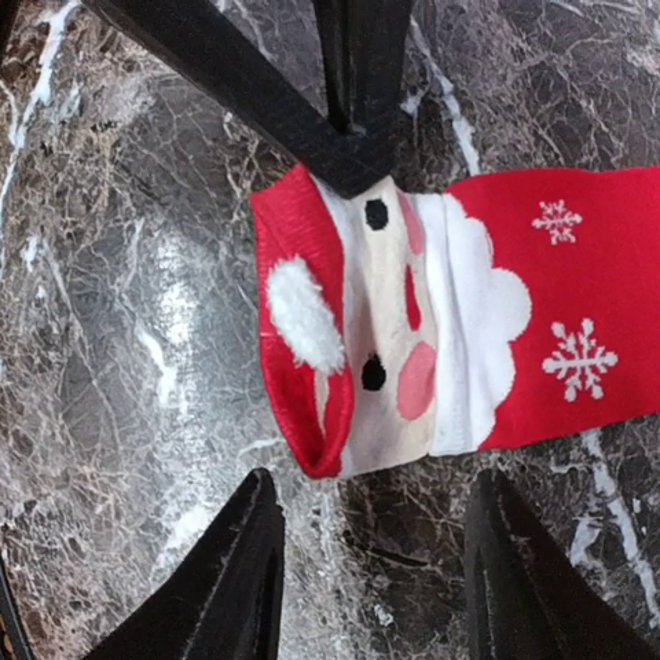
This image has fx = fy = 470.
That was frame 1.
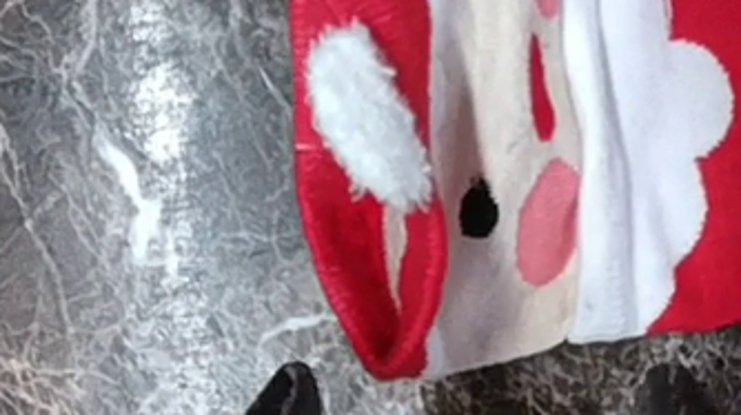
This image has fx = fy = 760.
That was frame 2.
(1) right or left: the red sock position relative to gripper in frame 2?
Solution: right
